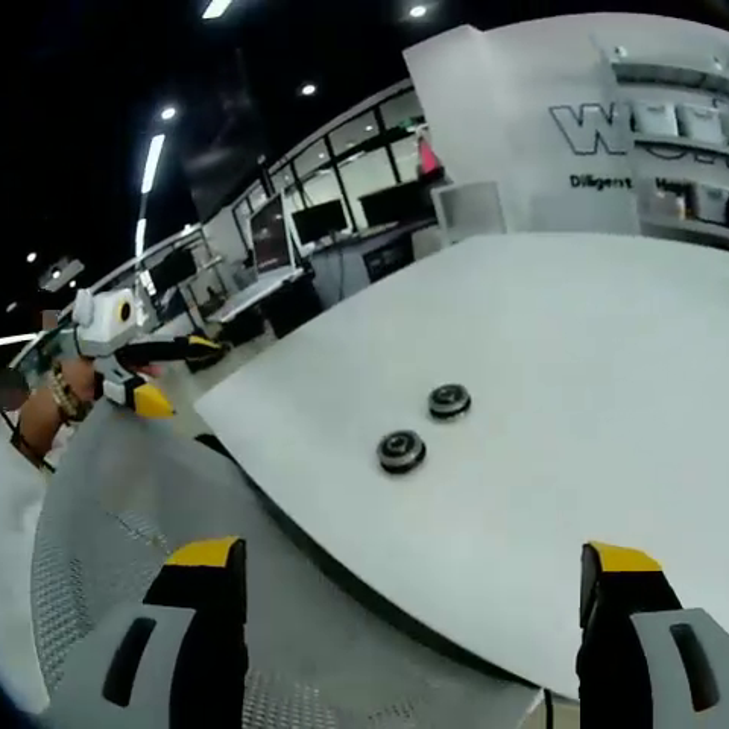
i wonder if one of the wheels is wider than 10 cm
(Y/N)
N

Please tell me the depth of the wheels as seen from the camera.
About 27.5 cm

